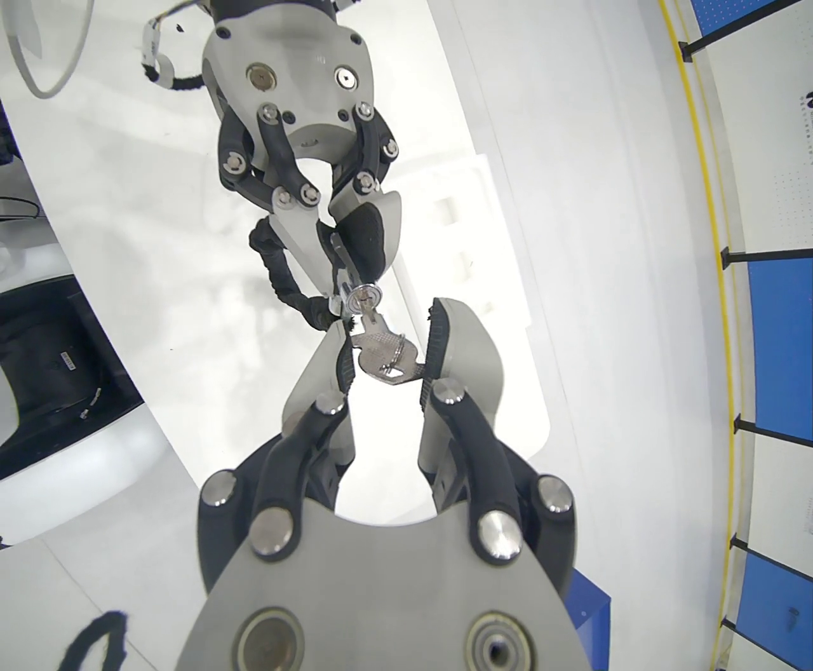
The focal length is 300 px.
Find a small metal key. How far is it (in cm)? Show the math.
Pixel: (388, 357)
Endpoints: (361, 333), (413, 379)
Size in pixels = √((413 − 361)² + (379 − 333)²) = 69 px
True size ≈ 2.7 cm
Depth = focal length × true size ÷ size in pixels = 300 × 2.7 ÷ 69 = 11.7 cm
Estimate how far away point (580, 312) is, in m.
1.503
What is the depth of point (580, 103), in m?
1.429
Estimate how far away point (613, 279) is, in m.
1.592
